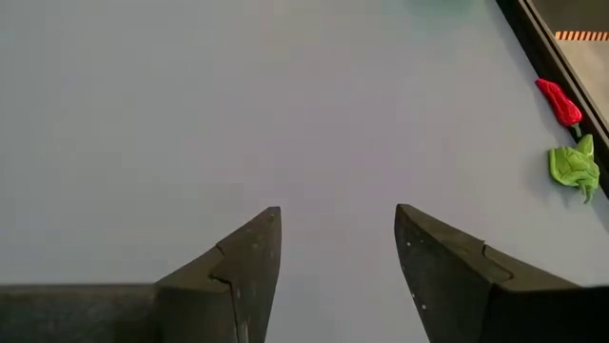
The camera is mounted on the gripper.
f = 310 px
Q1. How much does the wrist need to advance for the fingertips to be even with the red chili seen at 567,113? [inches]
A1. The red chili seen at 567,113: 7 inches.

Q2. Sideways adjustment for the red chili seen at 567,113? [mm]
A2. Estimate: 228 millimeters to the right.

